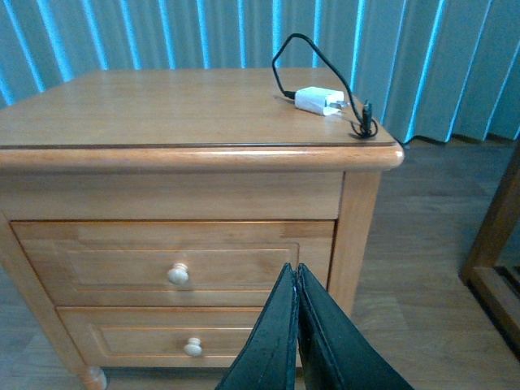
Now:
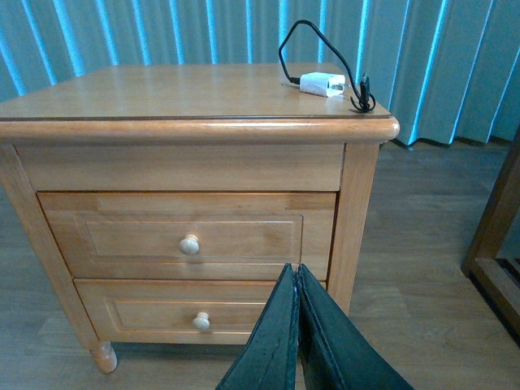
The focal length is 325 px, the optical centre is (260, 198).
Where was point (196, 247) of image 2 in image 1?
[185, 277]
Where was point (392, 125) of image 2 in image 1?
[396, 153]
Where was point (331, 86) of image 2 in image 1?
[329, 104]
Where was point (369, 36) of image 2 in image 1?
[365, 33]
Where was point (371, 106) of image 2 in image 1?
[373, 132]
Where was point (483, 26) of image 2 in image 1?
[482, 23]
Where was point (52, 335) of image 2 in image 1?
[38, 354]
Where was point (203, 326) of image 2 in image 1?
[195, 352]
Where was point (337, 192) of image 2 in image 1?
[335, 220]
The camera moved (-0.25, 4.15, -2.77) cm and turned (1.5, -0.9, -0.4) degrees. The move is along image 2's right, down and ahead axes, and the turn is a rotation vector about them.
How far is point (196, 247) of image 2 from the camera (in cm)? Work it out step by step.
Match in image 1: (185, 277)
Lens distortion: small
With the camera's turn undone = (185, 277) rotated by (-1.5, 0.9, 0.4) degrees = (189, 285)
Parallax in y = 285 − 247 = 38 px
Pixels from centre = 285 − 198 = 87 px
Depth = (focal length × move down − pixels from centre × move ahead) / parallax = (325 × 4.15 − 87 × (-2.77)) / 38 = (1348.75 − (-240.99)) / 38 = 1589.74 / 38 = 41.8 cm
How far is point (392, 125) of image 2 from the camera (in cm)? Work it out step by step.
Match in image 1: (396, 153)
Lens distortion: small
With the camera's turn undone = (396, 153) rotated by (-1.5, 0.9, 0.4) degrees = (402, 162)
Parallax in y = 162 − 125 = 37 px
Pixels from centre = 162 − 198 = -36 px
Depth = (focal length × move down − pixels from centre × move ahead) / parallax = (325 × 4.15 − (-36) × (-2.77)) / 37 = (1348.75 − 99.72) / 37 = 1249.03 / 37 = 33.8 cm
